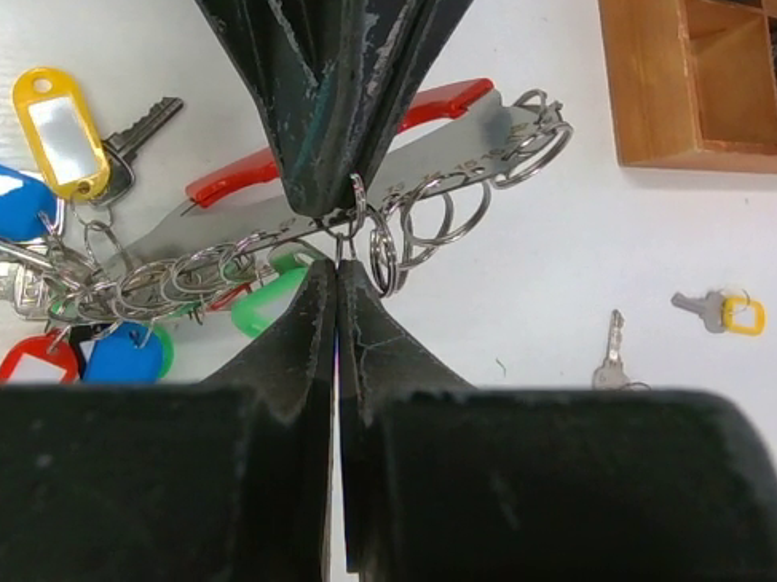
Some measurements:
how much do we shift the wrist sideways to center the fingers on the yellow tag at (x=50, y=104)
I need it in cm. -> left by 9.9 cm
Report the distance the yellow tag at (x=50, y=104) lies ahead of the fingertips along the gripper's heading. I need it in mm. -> 78 mm
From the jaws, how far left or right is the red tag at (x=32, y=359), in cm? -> left by 9.9 cm
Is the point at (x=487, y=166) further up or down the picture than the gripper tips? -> up
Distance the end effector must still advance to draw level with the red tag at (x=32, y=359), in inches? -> 0.2 in
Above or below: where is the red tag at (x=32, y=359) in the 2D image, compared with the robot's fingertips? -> below
